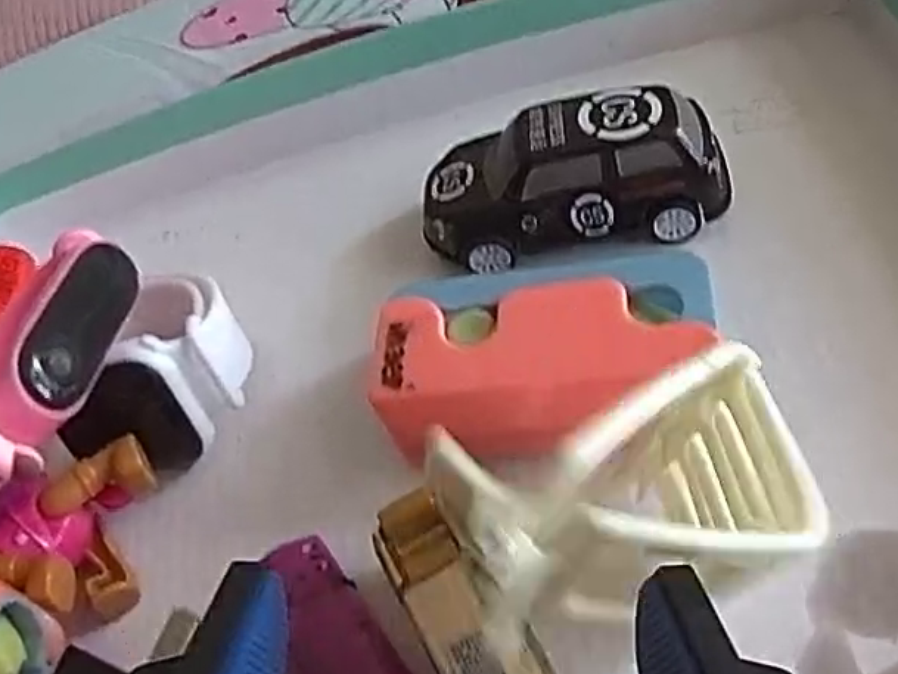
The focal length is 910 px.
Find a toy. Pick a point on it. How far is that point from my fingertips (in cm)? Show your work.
Where the fingertips would meet: pixel (458, 599), depth ≈ 12.9 cm
Toy: pixel (627, 162), depth ≈ 19.2 cm
Ahead = object depth - fingertip depth = 19.2 - 12.9 = 6.3 cm
Right of the fingertips ≈ 3.7 cm
Down from the fingertips ≈ -7.7 cm
Total distance = sqrt(ahead^2 + right^2 + down^2) = sqrt(6.3^2 + 3.7^2 + (-7.7)^2) = 10.6 cm
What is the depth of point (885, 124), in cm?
21.0
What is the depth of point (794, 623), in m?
0.148
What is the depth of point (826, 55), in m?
0.230
